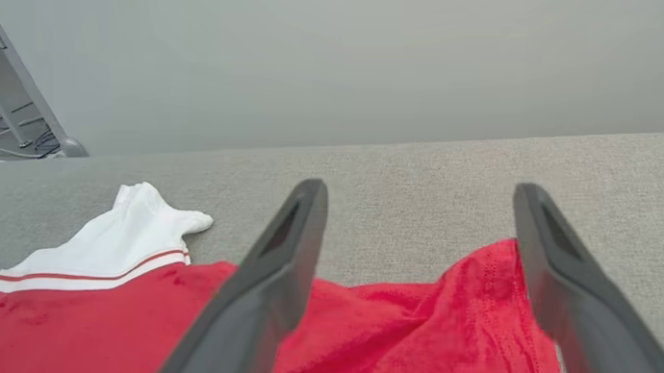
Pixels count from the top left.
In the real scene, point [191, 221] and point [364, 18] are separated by 35.9 centimetres, point to point.
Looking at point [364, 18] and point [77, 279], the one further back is point [364, 18].
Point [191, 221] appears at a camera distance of 41.6 centimetres.
